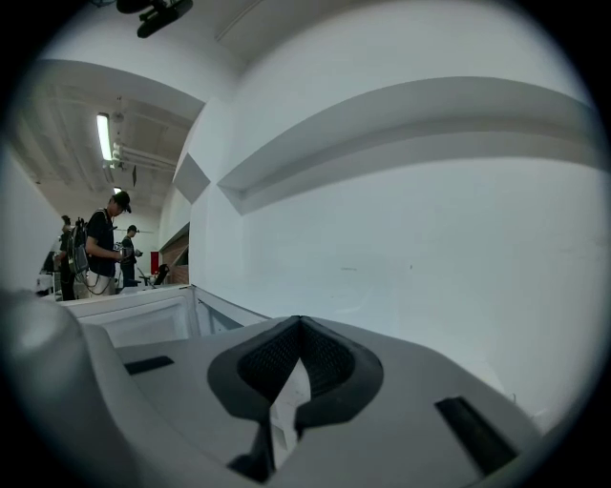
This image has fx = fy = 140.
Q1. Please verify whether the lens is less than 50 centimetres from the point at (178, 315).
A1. Yes

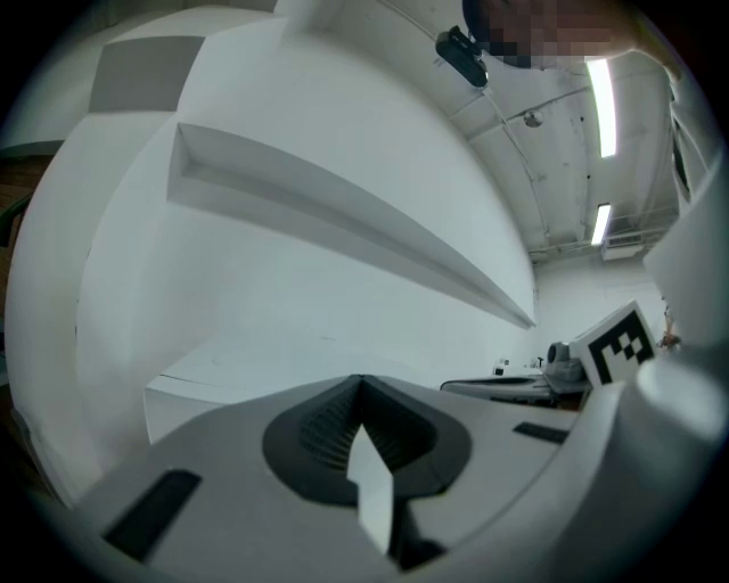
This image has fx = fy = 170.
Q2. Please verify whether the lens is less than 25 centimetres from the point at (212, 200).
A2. No

